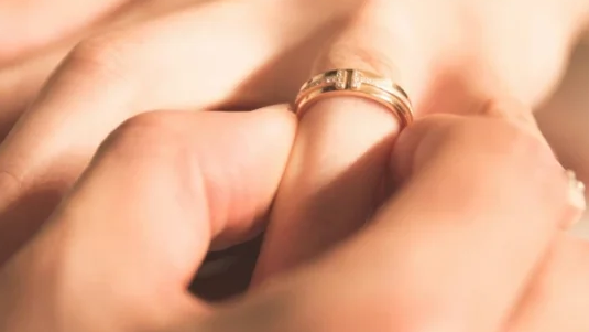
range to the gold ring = 7 inches
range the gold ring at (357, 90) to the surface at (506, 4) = 3 inches
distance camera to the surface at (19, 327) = 5 inches
